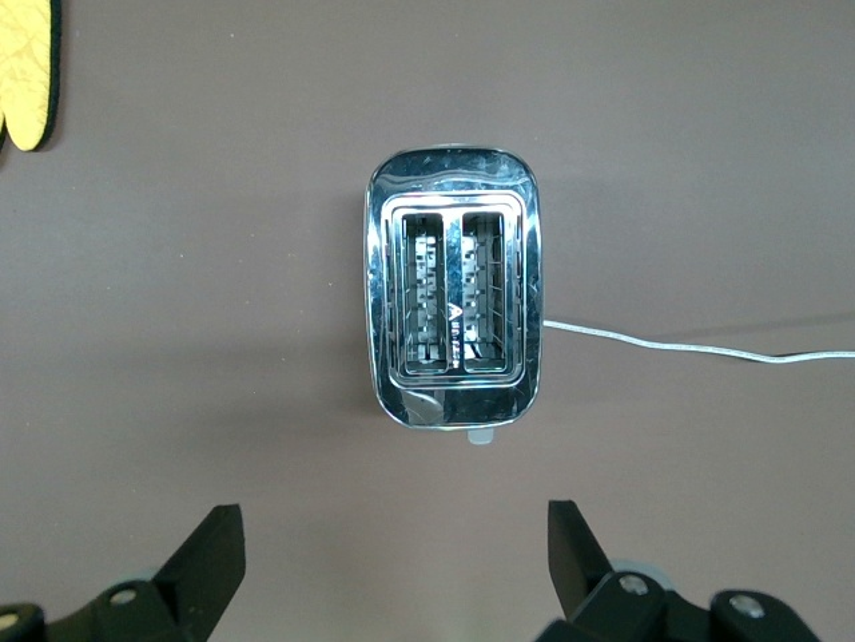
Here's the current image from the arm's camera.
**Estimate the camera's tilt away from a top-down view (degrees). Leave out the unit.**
6

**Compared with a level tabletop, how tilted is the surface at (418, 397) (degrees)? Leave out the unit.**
4

